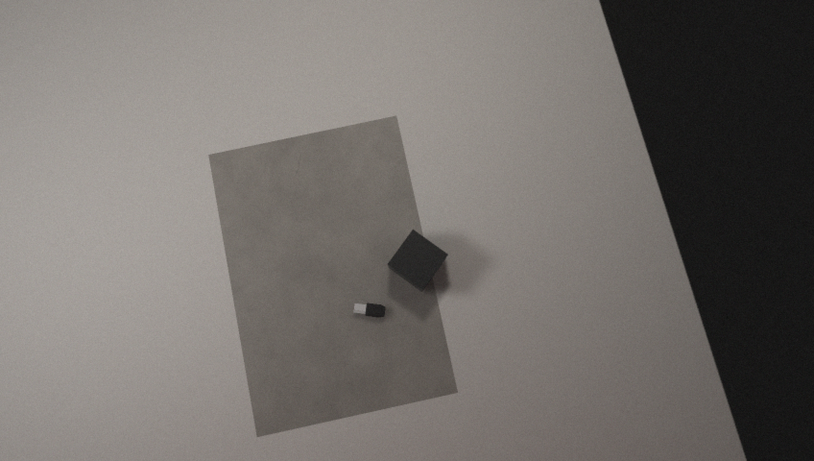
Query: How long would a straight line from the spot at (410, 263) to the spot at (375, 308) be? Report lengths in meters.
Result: about 0.080 m
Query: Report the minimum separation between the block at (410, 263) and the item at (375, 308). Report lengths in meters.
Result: about 0.043 m
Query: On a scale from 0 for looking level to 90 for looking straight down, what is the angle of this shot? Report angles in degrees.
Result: about 81 degrees
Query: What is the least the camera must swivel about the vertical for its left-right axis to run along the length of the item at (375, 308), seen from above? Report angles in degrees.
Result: about 7 degrees
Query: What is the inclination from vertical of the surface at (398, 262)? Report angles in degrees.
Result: about 90 degrees
